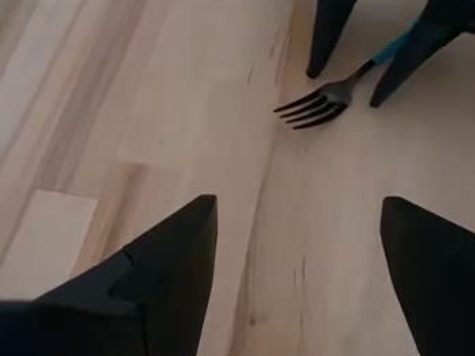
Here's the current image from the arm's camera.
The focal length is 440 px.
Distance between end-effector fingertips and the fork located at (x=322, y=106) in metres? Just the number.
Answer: 0.170
